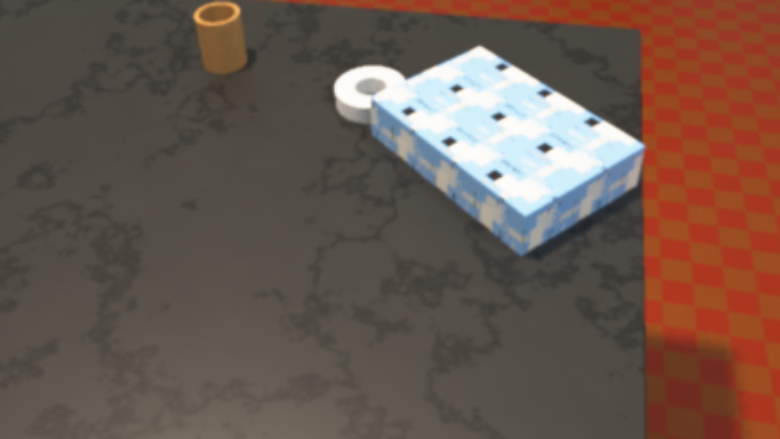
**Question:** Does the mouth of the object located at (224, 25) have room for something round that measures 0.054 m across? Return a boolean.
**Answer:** false

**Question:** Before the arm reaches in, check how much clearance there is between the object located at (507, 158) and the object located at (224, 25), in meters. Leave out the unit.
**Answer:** 0.185

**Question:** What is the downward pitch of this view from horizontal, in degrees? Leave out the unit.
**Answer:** 44

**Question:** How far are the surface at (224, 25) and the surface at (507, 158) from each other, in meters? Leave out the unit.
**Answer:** 0.331

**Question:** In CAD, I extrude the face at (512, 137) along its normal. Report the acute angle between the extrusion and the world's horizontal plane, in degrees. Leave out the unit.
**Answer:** 90

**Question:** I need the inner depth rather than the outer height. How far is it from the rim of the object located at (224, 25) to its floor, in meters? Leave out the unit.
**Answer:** 0.057

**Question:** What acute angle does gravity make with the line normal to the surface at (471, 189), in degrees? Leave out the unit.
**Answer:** 89

